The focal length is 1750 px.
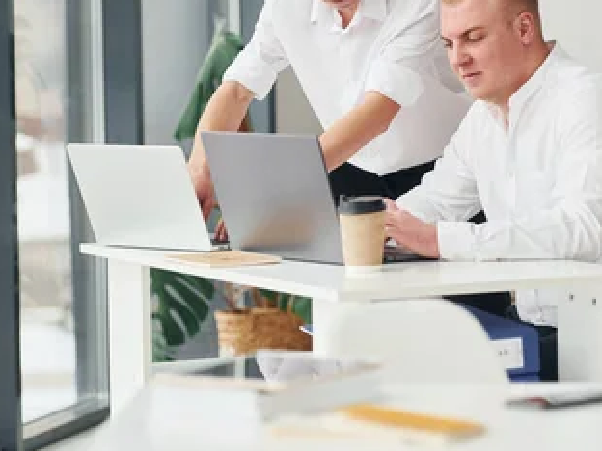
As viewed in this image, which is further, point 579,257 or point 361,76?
point 361,76

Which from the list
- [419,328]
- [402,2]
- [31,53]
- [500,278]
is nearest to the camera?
[419,328]

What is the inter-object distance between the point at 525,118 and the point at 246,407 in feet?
6.09

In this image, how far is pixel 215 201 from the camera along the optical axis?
14.5 feet

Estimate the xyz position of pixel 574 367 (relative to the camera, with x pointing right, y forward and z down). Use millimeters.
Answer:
(551, 3514, 286)

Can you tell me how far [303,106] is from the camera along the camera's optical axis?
7.34 meters

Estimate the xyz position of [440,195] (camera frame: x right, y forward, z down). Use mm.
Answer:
(340, 4235, -73)

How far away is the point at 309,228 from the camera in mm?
3748

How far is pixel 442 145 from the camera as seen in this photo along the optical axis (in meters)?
4.99

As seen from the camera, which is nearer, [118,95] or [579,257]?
[579,257]

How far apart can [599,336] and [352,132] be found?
3.89ft

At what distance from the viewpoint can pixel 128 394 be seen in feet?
14.2

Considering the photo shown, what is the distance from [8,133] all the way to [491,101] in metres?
1.69

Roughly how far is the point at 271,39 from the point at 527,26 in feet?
4.24

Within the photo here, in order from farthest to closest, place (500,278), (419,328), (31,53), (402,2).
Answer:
(31,53) > (402,2) > (500,278) > (419,328)

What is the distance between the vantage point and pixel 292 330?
6.05 meters

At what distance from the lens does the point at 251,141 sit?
3740mm

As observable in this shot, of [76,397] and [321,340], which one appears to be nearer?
[321,340]

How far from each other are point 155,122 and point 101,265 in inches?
25.5

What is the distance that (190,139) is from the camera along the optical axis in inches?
245

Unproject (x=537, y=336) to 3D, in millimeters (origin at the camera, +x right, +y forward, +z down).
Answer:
(485, 3574, 228)

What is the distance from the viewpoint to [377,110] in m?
4.50

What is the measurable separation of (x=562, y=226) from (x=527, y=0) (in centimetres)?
56
